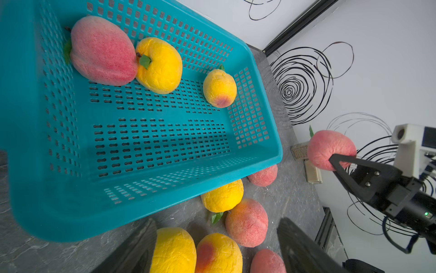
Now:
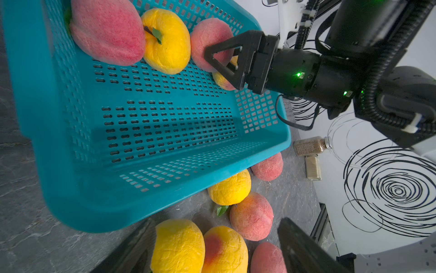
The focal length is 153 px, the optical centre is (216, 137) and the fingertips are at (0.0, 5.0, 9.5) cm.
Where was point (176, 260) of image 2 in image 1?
[165, 266]
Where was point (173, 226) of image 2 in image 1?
[163, 233]
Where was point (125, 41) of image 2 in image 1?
[118, 65]
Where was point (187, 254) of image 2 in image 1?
[176, 261]
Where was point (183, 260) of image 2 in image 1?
[173, 266]
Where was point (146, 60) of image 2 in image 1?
[140, 81]
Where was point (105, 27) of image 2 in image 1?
[100, 54]
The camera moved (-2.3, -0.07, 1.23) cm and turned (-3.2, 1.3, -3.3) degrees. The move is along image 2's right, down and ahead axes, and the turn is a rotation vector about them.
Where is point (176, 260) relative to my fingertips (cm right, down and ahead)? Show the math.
In image 1: (165, 266)
Lens distortion: small
With the camera's turn undone = (165, 266) rotated by (3.2, -1.3, 3.3) degrees = (157, 250)
Shift in x = 157 - 176 = -19 px
Pixels from centre = 157 - 216 = -59 px
Depth = (focal length * move right - pixels from centre * move ahead) / shift = (153 * (-2.3) - (-59) * 1.23) / (-19) = (-351.9 - (-72.57)) / (-19) = -279.33 / (-19) = 14.7 cm
Right of the camera ≈ -3.9 cm
Down from the camera ≈ 11.0 cm
Offset = (right, down, depth) - fingertips = (-3.9, 11.0, 14.7) - (0.0, 5.0, 9.5) = (-3.9, 6.0, 5.2) cm
Between the fingers? no
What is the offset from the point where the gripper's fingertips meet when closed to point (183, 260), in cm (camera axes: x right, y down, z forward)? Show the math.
In image 1: (173, 266)
Lens distortion: small
With the camera's turn undone = (173, 266) rotated by (3.2, -1.3, 3.3) degrees = (164, 250)
Shift in x = 164 - 183 = -19 px
Pixels from centre = 164 - 216 = -52 px
Depth = (focal length * move right - pixels from centre * move ahead) / shift = (153 * (-2.3) - (-52) * 1.23) / (-19) = (-351.9 - (-63.96)) / (-19) = -287.94 / (-19) = 15.2 cm
Right of the camera ≈ -3.3 cm
Down from the camera ≈ 11.5 cm
Offset = (right, down, depth) - fingertips = (-3.3, 11.5, 15.2) - (0.0, 5.0, 9.5) = (-3.3, 6.5, 5.7) cm
Between the fingers? no
